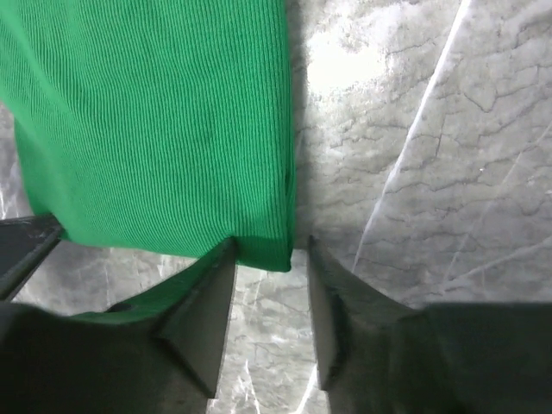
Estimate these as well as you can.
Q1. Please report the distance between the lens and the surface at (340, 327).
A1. 6.2 centimetres

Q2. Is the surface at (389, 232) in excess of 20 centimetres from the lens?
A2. no

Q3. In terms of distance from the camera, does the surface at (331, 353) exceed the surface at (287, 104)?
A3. no

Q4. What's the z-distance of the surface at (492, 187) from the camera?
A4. 11.6 centimetres

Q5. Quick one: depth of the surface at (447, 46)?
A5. 11.0 centimetres

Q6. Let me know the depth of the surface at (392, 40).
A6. 11.7 centimetres

